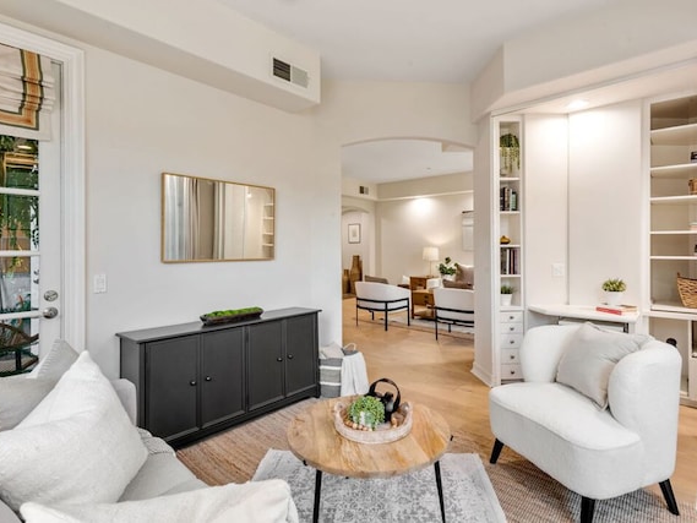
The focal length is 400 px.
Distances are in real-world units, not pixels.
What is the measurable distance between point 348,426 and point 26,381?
1239mm

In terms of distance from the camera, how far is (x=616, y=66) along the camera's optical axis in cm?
281

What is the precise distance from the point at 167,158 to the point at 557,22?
307 centimetres

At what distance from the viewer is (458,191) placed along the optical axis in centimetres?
867

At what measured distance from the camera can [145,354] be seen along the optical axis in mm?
2543

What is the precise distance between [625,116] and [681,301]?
1.67 metres

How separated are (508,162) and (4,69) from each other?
3.83 meters

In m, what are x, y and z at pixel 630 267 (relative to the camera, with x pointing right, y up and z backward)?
(2.43, -0.05, -3.39)

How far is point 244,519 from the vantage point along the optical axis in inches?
31.1

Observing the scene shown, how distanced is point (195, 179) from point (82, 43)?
3.35 ft

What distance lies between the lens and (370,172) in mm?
8566

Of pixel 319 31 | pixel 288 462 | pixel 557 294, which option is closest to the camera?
pixel 288 462

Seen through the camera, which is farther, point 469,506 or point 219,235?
point 219,235

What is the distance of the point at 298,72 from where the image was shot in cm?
328

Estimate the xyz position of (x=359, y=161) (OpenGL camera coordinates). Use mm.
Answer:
(211, 1849, -7434)

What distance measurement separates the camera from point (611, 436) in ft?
5.88

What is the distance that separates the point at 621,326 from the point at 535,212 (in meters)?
1.22

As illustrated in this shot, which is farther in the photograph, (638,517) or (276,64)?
(276,64)

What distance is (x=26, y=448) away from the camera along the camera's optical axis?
3.51 feet

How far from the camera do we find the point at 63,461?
1.12 m

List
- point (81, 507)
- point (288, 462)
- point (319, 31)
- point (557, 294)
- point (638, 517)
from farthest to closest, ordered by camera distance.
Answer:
point (557, 294) > point (319, 31) > point (288, 462) > point (638, 517) > point (81, 507)

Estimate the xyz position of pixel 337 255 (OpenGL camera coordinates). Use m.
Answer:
(-0.11, 0.06, -4.06)

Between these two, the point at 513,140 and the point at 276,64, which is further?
the point at 513,140
